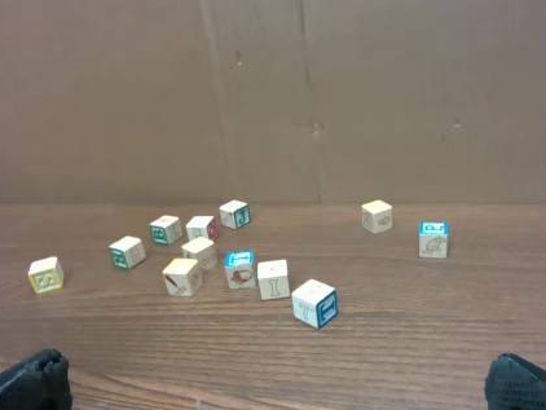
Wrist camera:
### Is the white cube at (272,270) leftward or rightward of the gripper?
Left

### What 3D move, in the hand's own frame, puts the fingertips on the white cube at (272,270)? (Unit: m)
0.018 meters left; 0.159 meters down; 0.304 meters forward

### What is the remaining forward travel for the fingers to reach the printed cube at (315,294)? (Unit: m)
0.255 meters

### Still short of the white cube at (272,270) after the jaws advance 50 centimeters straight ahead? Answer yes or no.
No

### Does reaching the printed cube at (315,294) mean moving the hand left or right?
Right

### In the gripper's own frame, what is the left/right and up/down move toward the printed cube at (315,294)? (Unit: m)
0.024 meters right; 0.154 meters down

